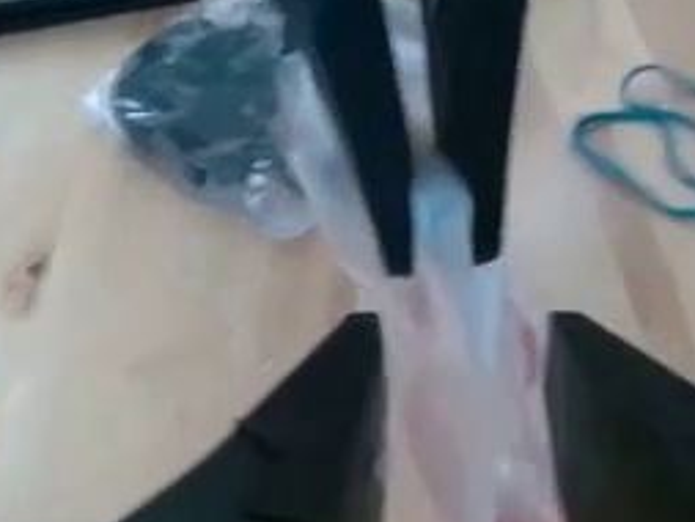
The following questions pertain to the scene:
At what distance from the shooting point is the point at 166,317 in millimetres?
333

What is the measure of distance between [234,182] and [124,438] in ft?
0.40

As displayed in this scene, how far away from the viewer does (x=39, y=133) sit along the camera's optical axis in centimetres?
44.0

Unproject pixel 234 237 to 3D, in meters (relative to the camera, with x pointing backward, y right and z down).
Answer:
(-0.356, -0.044, -0.010)

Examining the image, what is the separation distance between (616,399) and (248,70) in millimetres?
346

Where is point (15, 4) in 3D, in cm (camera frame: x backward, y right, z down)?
(-51.3, -19.0, -14.8)

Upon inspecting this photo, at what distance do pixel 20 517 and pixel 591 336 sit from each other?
0.24 meters

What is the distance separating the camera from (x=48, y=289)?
35.6 cm

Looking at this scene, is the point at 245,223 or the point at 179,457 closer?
the point at 179,457

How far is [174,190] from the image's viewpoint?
386 mm

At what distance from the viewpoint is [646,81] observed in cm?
37.4

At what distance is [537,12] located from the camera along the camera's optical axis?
431mm

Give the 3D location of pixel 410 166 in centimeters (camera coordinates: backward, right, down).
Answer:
(-12.2, 0.9, -1.3)

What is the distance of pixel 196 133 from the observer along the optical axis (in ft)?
1.29

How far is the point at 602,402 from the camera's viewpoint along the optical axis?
8.5 cm

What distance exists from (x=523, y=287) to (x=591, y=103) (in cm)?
10.9

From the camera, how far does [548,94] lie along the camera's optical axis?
1.251 ft

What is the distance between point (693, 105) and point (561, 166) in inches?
2.58

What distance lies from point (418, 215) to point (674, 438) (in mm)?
57
